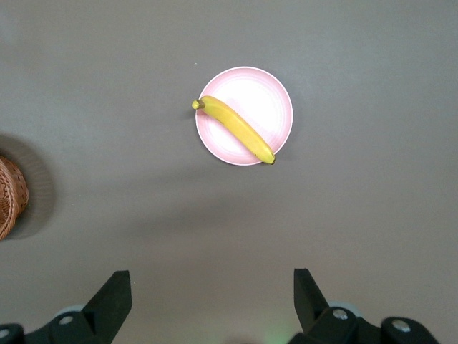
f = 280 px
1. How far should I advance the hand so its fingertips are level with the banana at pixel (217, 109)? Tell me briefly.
39.3cm from the fingertips.
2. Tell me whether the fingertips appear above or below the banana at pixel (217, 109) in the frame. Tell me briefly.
In the frame, the fingertips are below the banana at pixel (217, 109).
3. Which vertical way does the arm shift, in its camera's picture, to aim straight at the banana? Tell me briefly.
Up, in its own frame.
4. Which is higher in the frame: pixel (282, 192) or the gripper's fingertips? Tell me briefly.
In the frame, pixel (282, 192) appears higher than the gripper's fingertips.
